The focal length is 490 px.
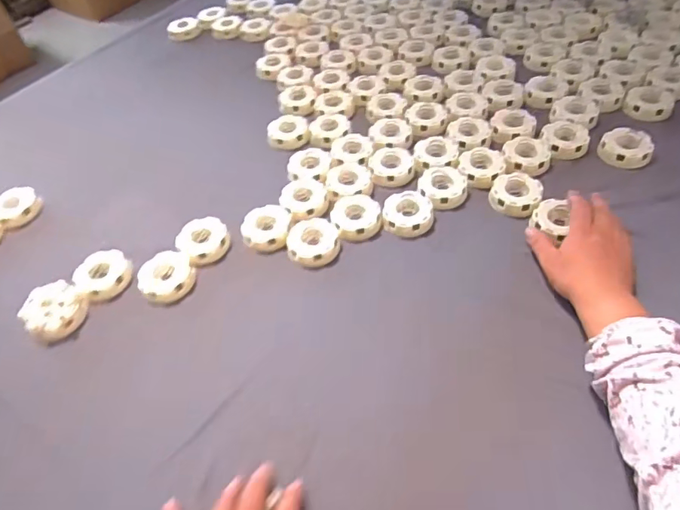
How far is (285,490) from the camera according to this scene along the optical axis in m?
0.438

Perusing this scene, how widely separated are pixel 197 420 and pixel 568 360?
15.53 inches

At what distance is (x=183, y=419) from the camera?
53.3cm

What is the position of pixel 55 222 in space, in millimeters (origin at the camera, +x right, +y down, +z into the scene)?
(-423, -49, 726)

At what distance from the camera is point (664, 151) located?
2.299 feet

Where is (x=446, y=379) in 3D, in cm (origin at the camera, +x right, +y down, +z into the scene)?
(12.1, 14.2, 55.6)

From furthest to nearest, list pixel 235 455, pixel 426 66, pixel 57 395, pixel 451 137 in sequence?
pixel 426 66
pixel 451 137
pixel 57 395
pixel 235 455

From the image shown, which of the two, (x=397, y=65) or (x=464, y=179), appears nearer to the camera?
(x=464, y=179)

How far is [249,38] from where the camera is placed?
3.367 ft

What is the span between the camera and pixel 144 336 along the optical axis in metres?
0.592

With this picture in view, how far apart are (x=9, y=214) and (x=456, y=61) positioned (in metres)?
0.769

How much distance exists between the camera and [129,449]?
51.4 cm

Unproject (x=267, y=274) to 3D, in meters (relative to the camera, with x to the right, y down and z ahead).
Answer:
(-0.094, 0.025, 0.630)

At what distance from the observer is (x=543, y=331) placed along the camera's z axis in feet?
1.716

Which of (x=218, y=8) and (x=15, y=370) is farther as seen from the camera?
(x=218, y=8)

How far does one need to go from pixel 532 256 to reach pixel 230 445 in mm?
400

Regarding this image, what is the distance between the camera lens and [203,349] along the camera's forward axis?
584 mm

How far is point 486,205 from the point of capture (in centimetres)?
65.6

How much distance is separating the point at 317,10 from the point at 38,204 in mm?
687

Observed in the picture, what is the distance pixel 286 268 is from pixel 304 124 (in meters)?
0.277

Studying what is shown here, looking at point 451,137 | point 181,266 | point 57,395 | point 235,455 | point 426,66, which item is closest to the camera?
point 235,455

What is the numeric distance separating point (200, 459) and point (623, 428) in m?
0.388

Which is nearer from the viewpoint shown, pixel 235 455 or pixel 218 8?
pixel 235 455
